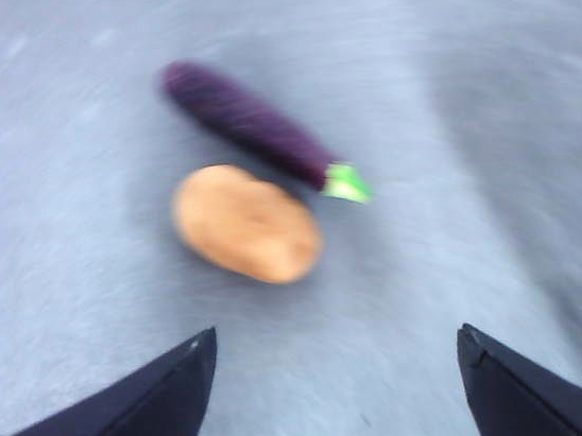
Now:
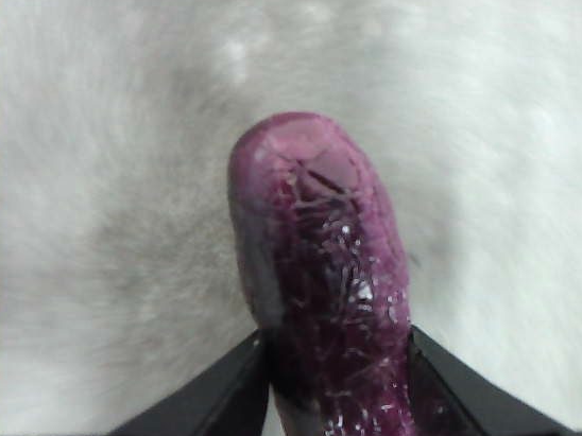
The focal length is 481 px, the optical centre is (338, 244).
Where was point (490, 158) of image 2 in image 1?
[328, 65]
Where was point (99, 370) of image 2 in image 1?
[185, 171]
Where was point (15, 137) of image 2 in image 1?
[134, 100]
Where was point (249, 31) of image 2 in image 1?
[208, 46]
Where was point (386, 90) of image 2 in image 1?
[272, 52]
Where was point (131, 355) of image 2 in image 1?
[195, 164]
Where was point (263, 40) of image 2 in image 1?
[215, 48]
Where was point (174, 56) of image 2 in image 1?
[183, 62]
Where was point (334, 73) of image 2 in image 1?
[247, 51]
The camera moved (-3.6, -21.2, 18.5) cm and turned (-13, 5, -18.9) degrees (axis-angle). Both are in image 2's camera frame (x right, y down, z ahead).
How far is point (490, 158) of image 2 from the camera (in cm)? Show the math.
In image 1: (328, 65)
Lens distortion: small
With the camera's turn undone = (328, 65) rotated by (13, -5, 18.9) degrees = (368, -71)
Disparity in y = -71 − 158 = -229 px
Pixels from centre = -71 − 244 = -315 px
Depth = (focal length × move down − pixels from centre × move ahead) ÷ disparity = (481 × (-21.2) − (-315) × 18.5) ÷ (-229) = (-10197.2 − (-5827.5)) ÷ (-229) = -4369.7 ÷ (-229) = 19.1 cm
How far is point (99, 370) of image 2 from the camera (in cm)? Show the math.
In image 1: (185, 171)
Lens distortion: small
With the camera's turn undone = (185, 171) rotated by (13, -5, 18.9) degrees = (179, -9)
Disparity in y = -9 − 370 = -379 px
Pixels from centre = -9 − 244 = -253 px
Depth = (focal length × move down − pixels from centre × move ahead) ÷ disparity = (481 × (-21.2) − (-253) × 18.5) ÷ (-379) = (-10197.2 − (-4680.5)) ÷ (-379) = -5516.7 ÷ (-379) = 14.6 cm
